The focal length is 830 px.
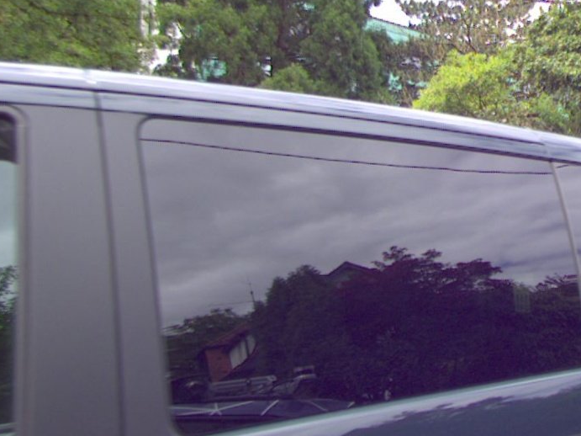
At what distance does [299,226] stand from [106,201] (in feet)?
1.54

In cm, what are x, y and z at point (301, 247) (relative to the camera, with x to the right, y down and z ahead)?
(2, 6, 169)

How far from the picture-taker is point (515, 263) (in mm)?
1954

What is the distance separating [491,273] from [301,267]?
1.79 ft

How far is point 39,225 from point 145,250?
17 cm

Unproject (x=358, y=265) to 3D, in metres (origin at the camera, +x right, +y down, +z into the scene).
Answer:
(0.14, 0.10, 1.74)

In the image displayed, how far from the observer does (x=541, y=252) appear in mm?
1981

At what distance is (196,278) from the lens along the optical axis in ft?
5.32

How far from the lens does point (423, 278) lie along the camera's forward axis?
6.51 feet

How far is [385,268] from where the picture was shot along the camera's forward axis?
5.81 ft

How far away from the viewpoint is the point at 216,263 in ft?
5.28

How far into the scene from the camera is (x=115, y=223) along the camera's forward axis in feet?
5.07

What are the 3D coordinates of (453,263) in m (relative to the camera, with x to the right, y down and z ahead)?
(0.38, 0.10, 1.95)

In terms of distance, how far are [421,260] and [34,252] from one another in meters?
0.84

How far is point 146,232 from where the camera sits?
1537 mm

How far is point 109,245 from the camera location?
1439 millimetres
